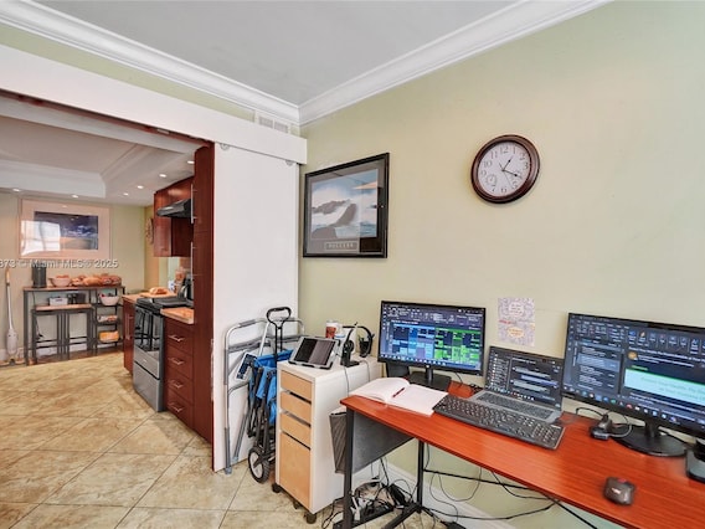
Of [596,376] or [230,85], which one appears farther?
[230,85]

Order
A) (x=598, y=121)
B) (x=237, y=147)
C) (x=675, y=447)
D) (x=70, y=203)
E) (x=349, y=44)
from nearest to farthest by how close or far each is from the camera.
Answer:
(x=675, y=447) < (x=598, y=121) < (x=349, y=44) < (x=237, y=147) < (x=70, y=203)

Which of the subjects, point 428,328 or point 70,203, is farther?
point 70,203

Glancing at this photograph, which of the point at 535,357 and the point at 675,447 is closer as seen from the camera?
the point at 675,447

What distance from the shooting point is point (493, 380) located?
1.72 m

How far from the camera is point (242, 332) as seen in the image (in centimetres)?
252

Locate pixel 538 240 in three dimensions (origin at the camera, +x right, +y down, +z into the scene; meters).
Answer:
(0.89, -0.12, 1.67)

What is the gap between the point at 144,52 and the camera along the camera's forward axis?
207cm

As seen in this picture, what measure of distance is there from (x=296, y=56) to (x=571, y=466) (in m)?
2.40

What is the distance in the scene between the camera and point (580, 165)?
1.55 meters

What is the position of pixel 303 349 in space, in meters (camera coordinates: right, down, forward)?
(-0.30, 0.52, 2.13)

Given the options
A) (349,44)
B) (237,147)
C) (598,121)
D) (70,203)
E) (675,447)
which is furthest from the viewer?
(70,203)

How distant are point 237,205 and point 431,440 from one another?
193 centimetres

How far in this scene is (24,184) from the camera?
14.3 feet

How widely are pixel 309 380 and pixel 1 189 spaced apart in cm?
514

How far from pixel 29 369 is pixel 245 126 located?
4.52 metres

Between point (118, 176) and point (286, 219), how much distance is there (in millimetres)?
2687

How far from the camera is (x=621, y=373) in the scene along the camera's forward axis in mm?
1334

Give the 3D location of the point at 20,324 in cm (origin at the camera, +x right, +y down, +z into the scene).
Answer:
(-458, 83, 488)

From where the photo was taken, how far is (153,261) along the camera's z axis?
5656 mm

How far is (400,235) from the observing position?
223 centimetres

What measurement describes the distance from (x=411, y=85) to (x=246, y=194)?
1.33 meters

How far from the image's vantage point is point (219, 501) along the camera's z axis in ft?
6.90
